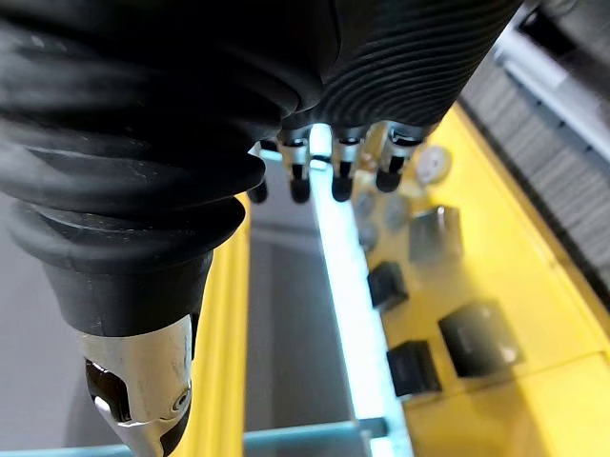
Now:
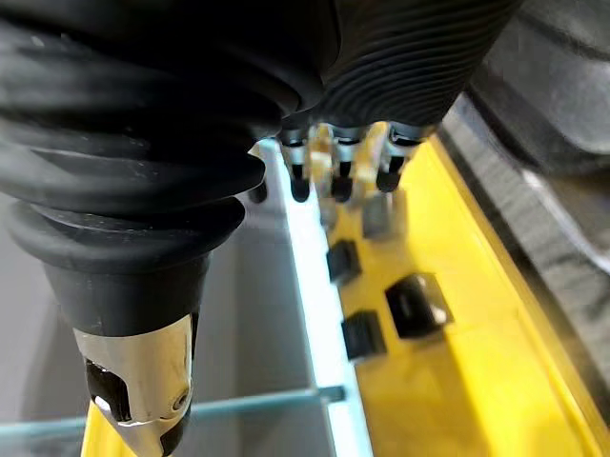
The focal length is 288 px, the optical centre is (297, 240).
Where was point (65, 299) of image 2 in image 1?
on the gripper
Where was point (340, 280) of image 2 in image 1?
[384, 306]
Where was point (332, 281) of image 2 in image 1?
[374, 306]
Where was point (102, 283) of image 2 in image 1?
on the gripper
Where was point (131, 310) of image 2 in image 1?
on the gripper
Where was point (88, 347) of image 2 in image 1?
on the gripper
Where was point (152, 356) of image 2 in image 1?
on the gripper
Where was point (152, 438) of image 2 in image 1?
on the gripper
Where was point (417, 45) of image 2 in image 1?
on the gripper
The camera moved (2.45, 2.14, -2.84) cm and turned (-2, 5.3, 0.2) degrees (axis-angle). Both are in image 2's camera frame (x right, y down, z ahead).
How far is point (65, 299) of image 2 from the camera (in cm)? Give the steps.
Same point in image 1: it moves with the camera, so can't triangulate
Estimated depth: about 6.5 cm
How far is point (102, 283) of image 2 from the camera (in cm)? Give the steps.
Same point in image 1: it moves with the camera, so can't triangulate
Estimated depth: about 6.1 cm
